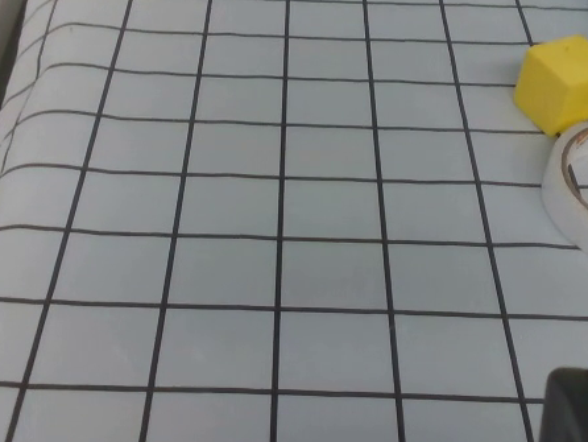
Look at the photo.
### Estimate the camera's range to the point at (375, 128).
44.6 cm

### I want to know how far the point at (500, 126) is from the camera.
44.9 cm

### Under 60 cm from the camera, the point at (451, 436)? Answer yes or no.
yes

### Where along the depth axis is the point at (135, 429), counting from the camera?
31.4 cm

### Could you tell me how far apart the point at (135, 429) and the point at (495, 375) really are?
14.8 cm

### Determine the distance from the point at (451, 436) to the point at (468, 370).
3.2 cm

